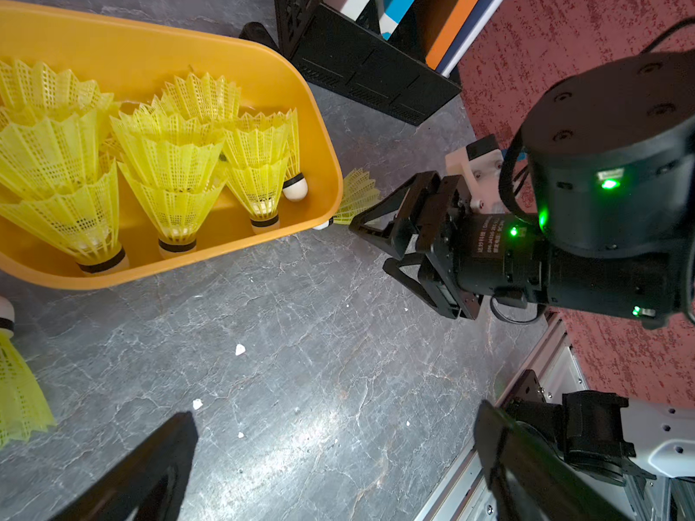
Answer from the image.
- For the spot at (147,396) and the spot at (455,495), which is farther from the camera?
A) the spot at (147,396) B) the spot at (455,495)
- B) the spot at (455,495)
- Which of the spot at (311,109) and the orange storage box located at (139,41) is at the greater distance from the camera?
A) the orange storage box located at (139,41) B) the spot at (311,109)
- B) the spot at (311,109)
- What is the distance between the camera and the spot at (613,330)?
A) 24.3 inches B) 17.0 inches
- A) 24.3 inches
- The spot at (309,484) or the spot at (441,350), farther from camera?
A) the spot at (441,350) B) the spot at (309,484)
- A) the spot at (441,350)
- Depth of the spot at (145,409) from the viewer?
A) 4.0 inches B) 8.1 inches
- B) 8.1 inches
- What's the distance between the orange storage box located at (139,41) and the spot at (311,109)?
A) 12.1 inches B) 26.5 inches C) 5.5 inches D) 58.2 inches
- C) 5.5 inches
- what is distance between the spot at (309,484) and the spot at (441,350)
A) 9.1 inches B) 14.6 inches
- A) 9.1 inches
